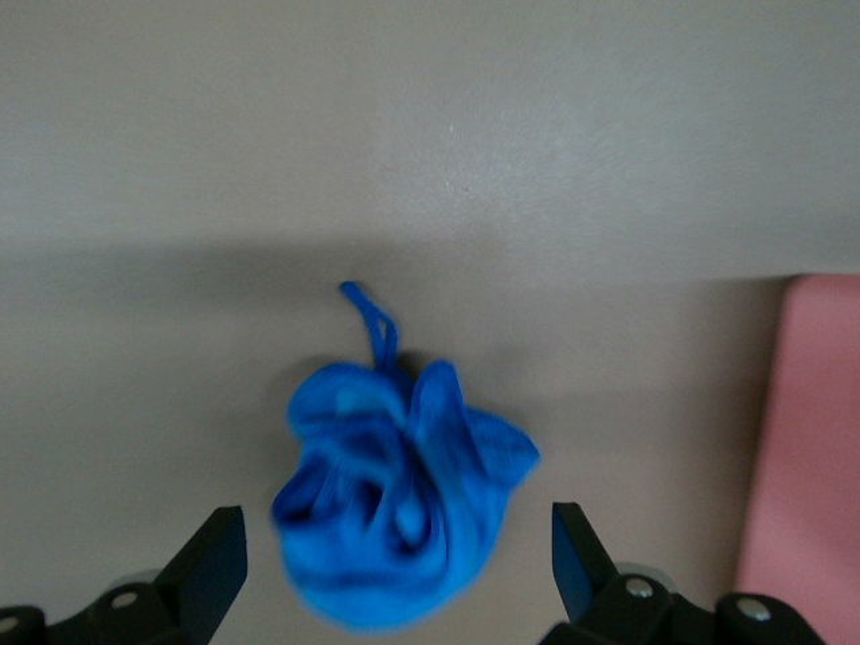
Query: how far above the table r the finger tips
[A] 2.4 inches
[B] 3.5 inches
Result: [B]
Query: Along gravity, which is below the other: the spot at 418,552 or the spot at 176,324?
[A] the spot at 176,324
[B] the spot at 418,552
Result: [A]
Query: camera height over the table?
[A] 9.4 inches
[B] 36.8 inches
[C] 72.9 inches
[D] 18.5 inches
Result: [A]
